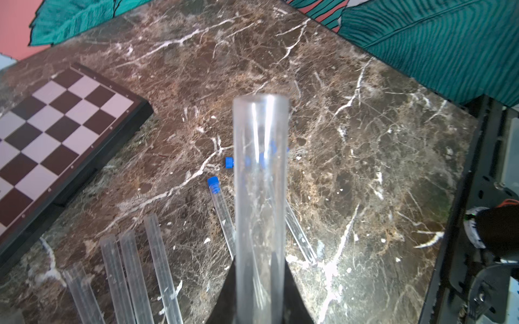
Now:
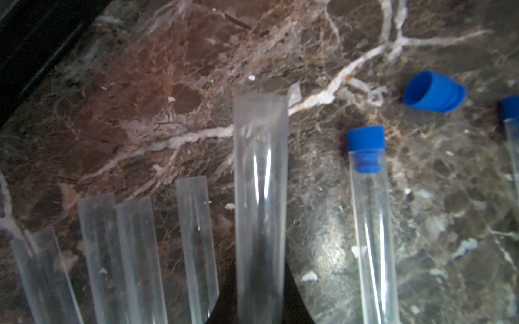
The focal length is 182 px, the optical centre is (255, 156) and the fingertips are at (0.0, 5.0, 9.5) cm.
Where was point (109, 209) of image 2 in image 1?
[113, 243]
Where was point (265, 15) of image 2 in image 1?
[173, 151]
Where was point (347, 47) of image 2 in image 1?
[204, 154]
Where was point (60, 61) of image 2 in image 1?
[85, 188]
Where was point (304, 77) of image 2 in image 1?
[191, 167]
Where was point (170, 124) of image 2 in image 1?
[139, 198]
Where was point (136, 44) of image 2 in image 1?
[121, 173]
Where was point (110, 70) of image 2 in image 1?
[110, 185]
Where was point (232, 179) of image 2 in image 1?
[169, 212]
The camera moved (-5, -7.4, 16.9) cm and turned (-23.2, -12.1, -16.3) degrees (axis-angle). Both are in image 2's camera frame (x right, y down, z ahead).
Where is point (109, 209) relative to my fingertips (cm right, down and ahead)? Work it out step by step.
Same point in image 1: (113, 243)
Lens distortion: small, but non-square pixels can throw off triangulation
Depth ≈ 10.0 cm
Right of the camera ≈ -8.0 cm
Down from the camera ≈ 2.7 cm
Offset = (right, down, depth) − fingertips = (-8.0, 2.7, 10.0) − (0.0, 5.0, 9.5) = (-8.0, -2.3, 0.5) cm
Would the fingertips close on that exact spot? no
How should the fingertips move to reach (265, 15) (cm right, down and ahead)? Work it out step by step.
Same point in image 1: (173, 151)
Lens distortion: small, but non-square pixels can throw off triangulation
Depth ≈ 10.0 cm
Right of the camera ≈ 0.6 cm
Down from the camera ≈ -7.3 cm
Offset = (right, down, depth) − fingertips = (0.6, -7.3, 10.0) − (0.0, 5.0, 9.5) = (0.6, -12.3, 0.5) cm
Would the fingertips close on that exact spot? no
